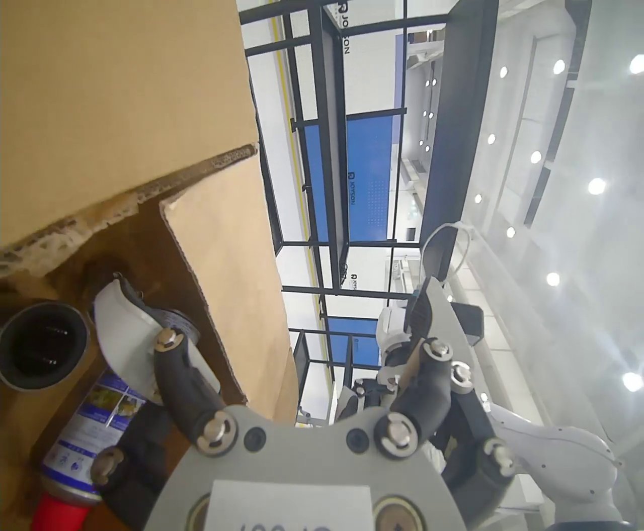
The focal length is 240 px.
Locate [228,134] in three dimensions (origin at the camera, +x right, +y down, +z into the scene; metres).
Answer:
(-0.050, -0.086, 0.150)

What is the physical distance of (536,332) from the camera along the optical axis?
4.31 meters

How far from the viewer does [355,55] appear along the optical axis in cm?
210.1

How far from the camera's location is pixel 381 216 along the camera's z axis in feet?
9.88

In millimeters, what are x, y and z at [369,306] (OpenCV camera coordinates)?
(959, 570, 3770)

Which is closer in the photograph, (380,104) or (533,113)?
(380,104)

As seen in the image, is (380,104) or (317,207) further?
(317,207)

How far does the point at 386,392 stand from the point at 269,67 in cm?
273.2

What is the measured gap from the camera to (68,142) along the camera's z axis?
64 millimetres

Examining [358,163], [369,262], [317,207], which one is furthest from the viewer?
[369,262]

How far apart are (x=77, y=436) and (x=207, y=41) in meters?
0.28

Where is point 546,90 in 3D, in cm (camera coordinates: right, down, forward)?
(370.2, -278.5, 333.5)

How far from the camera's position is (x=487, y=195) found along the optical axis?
4.80 metres

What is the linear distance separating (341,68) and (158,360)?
38.42 inches

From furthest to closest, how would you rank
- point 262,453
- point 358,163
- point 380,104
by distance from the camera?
point 358,163
point 380,104
point 262,453

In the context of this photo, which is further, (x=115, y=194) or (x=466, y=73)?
(x=466, y=73)

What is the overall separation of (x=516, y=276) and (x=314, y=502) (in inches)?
239.87

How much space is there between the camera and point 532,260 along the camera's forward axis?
4219 mm

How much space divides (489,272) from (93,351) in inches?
245.47

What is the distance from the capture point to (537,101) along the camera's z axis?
353.3 cm

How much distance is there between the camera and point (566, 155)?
3.29 metres

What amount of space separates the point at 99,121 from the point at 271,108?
2582 mm

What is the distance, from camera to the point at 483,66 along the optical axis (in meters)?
0.45
